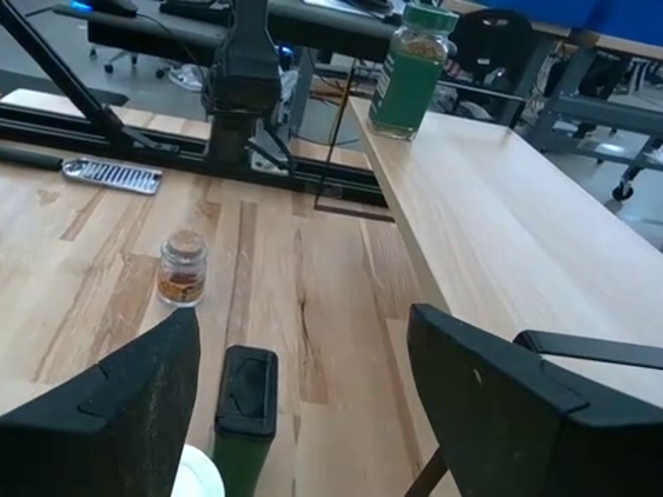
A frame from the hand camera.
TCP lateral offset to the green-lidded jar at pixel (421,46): Right by 11.6 cm.
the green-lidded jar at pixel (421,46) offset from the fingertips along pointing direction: 30.6 cm.
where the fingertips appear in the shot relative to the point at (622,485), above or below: Above.
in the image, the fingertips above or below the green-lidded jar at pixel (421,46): Below.
